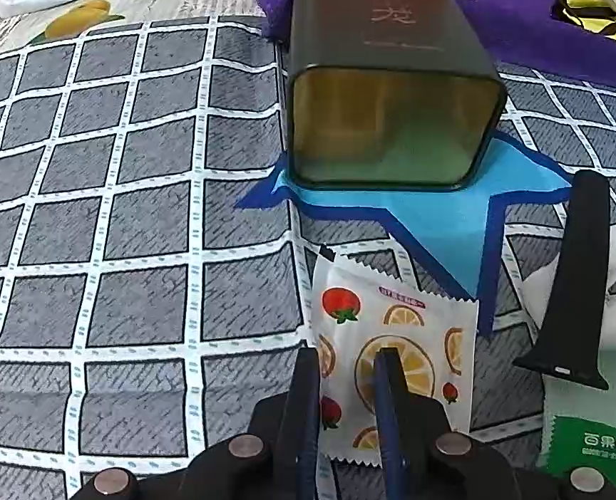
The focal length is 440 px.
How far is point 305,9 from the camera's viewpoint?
0.160 metres

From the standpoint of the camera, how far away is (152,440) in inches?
4.74

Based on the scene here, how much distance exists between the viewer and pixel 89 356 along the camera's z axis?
0.448ft

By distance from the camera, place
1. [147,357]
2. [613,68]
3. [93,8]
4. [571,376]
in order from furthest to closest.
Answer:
[93,8], [613,68], [147,357], [571,376]

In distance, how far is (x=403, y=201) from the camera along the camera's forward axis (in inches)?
7.13

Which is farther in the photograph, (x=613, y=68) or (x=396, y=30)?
(x=613, y=68)

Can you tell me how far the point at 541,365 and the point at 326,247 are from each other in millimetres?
89

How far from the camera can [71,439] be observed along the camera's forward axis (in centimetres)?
11.9

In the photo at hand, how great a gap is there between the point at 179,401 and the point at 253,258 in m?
0.059

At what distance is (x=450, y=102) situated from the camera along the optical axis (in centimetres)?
14.6

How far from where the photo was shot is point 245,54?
0.757 ft

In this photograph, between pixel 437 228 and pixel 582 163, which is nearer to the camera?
pixel 437 228

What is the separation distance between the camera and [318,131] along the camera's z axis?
6.29 inches

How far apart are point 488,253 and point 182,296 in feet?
0.386

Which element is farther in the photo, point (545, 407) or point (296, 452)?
point (545, 407)

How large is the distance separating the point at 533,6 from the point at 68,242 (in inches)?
15.75

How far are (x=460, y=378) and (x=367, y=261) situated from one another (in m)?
0.058

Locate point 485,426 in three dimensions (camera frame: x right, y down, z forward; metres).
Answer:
(0.056, 0.057, 0.124)

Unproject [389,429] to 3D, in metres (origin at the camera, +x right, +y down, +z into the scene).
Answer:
(0.017, 0.038, 0.085)

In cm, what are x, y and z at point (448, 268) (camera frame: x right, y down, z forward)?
(5.3, 0.7, 16.1)

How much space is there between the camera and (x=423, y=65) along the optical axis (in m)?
0.136

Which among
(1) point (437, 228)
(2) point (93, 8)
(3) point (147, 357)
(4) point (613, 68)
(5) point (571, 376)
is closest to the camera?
(5) point (571, 376)

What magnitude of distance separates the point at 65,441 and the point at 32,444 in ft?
0.047
